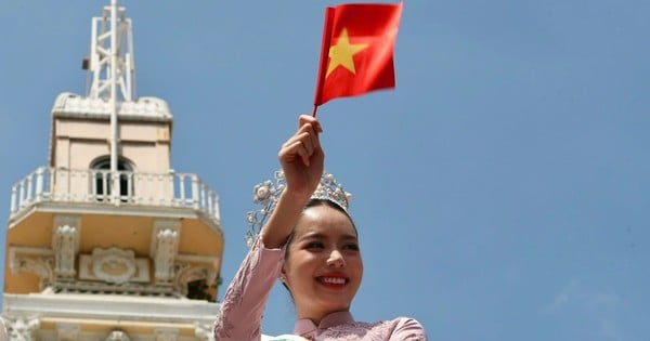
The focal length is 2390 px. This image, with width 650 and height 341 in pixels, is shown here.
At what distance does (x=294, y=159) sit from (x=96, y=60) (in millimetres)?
31738

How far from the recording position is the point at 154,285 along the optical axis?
33875mm

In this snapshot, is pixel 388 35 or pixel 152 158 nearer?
pixel 388 35

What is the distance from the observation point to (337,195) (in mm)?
8258

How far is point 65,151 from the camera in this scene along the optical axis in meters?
36.2

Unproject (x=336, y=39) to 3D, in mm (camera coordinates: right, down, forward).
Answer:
(37, -422, 7691)

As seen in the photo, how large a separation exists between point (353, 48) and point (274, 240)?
669mm

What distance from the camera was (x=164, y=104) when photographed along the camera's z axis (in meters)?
37.2

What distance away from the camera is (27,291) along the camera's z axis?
117ft

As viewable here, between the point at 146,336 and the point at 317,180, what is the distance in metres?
24.8

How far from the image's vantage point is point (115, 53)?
39.0 m

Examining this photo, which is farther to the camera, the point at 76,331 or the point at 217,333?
the point at 76,331

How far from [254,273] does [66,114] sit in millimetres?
28980

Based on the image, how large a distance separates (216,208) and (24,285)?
3.10 meters

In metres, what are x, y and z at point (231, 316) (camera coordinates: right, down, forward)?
(-0.30, 0.46, 7.52)

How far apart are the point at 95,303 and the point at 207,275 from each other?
267 cm

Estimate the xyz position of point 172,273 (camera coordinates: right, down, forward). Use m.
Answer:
(-2.17, 1.47, 34.00)

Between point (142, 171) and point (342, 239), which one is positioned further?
point (142, 171)

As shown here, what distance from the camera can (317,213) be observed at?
26.1 feet

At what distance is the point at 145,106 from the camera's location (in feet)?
121

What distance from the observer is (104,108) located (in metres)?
36.5
